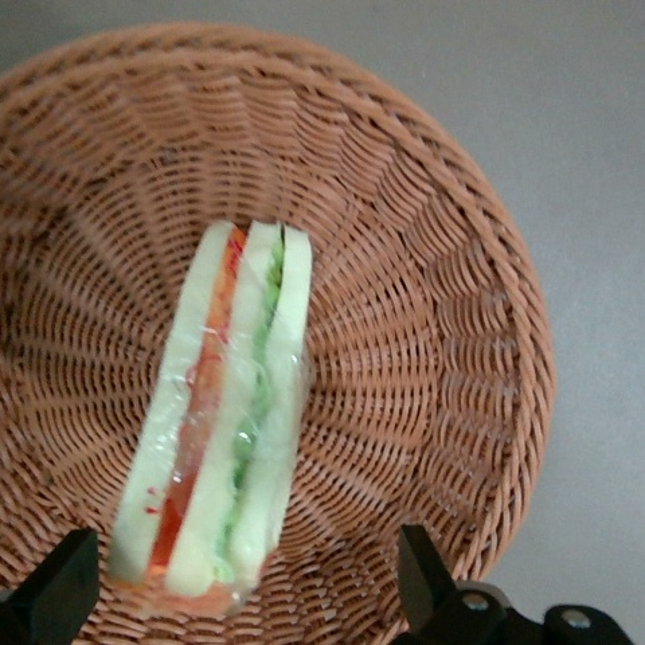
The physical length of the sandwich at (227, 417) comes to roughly 0.152 m.
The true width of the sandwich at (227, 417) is 0.052 m.
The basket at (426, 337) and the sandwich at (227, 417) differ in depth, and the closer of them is the sandwich.
